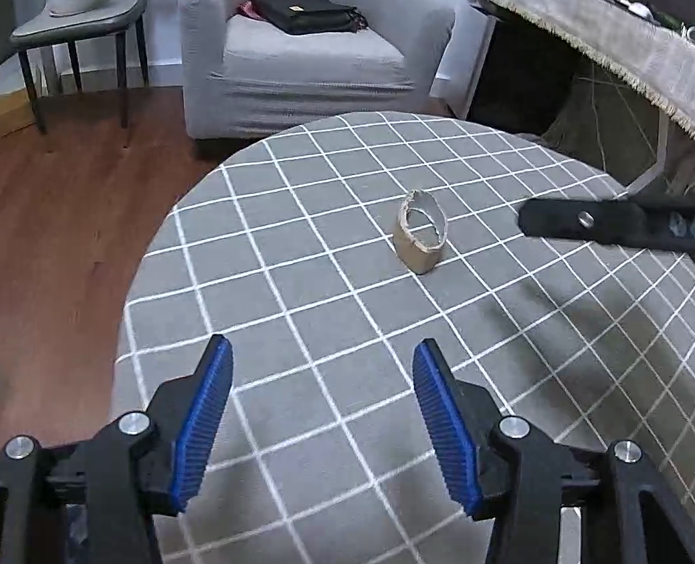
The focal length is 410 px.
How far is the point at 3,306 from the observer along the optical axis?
695mm

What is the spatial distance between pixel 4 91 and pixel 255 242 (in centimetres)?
213.2

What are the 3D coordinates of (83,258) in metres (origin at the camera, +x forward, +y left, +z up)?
(0.829, 0.622, 0.043)

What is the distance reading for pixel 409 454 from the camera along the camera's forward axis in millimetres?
175

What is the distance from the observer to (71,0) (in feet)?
2.613

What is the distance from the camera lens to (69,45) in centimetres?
108.7

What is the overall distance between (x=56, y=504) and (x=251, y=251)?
187 millimetres

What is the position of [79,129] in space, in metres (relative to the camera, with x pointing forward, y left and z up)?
(1.156, 0.950, 0.521)

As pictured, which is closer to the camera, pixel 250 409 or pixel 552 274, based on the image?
pixel 250 409

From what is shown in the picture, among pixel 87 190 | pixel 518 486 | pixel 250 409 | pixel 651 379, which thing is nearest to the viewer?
pixel 518 486

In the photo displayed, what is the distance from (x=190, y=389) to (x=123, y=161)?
48.71 inches

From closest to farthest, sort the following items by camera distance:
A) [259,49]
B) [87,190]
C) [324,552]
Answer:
[324,552] < [259,49] < [87,190]

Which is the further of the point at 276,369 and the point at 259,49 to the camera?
the point at 259,49

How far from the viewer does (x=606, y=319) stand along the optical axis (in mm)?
248

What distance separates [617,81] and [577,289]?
1.492 m

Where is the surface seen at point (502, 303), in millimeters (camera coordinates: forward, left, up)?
(243, -96, -15)

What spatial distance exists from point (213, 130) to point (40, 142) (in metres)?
0.726

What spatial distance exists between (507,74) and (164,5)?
4.417ft

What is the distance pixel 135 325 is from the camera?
7.47 inches

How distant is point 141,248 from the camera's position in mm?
882

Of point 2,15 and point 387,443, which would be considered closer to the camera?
point 387,443

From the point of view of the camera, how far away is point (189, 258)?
0.224m

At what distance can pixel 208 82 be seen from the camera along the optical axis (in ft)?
2.905
